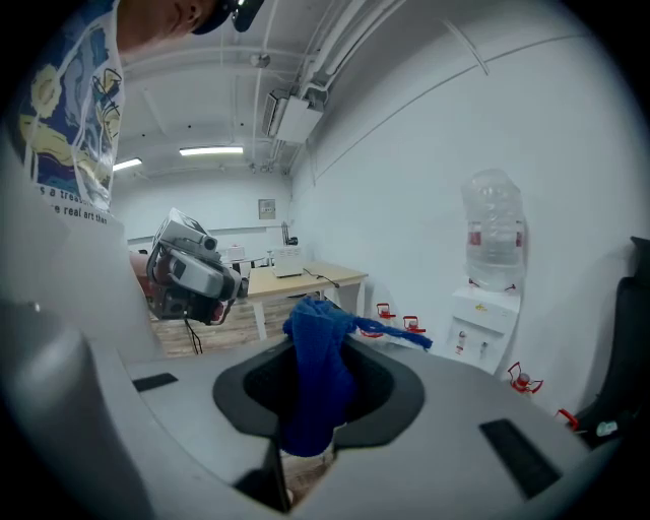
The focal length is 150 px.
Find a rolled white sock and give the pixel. I don't see any rolled white sock in this image.
Find the cloth and give the pixel. [316, 371]
